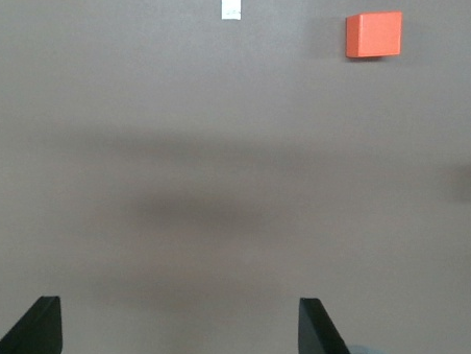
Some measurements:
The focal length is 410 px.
Does the width of the orange-red cube exceed 9 centimetres?
no

In this picture, how far from the camera is the orange-red cube? A rough figure will do. Write numbers in words.
forty-seven centimetres

